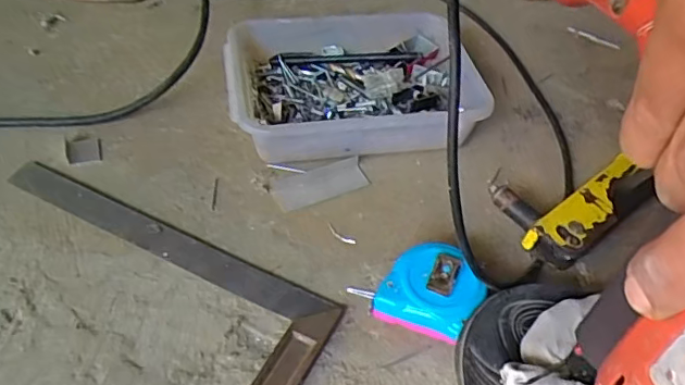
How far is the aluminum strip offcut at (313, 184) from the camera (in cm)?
52.0
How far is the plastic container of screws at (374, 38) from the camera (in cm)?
57.7
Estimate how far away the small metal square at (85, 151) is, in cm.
53.0
